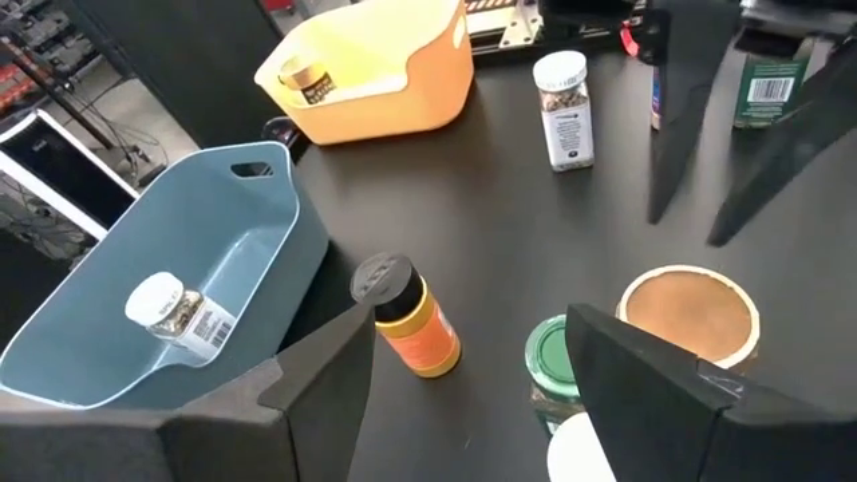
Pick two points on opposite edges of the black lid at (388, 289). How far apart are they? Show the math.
Physical size ≈ 4.7 cm
Endpoints: (368, 258), (405, 316)
Size in pixels = sqrt((405 - 368)^2 + (316 - 258)^2) = 69 px
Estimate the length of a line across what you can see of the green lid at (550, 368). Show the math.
Physical size ≈ 3.8 cm
Endpoints: (542, 323), (555, 396)
Size in pixels = sqrt((555 - 542)^2 + (396 - 323)^2) = 74 px
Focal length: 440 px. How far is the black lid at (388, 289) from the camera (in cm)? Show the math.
Distance from the camera = focal length * physical size / size in pixels = 440 * 4.7 / 69 = 30.0 cm
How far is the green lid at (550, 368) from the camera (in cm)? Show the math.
Distance from the camera = focal length * physical size / size in pixels = 440 * 3.8 / 74 = 22.6 cm
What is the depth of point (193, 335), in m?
0.373
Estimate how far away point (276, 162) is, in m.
0.452
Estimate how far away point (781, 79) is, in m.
0.359
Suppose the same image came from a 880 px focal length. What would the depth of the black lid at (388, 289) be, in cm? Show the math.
Distance from the camera = focal length * physical size / size in pixels = 880 * 4.7 / 69 = 59.9 cm
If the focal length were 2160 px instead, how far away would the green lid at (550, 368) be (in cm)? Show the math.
Distance from the camera = focal length * physical size / size in pixels = 2160 * 3.8 / 74 = 110.9 cm
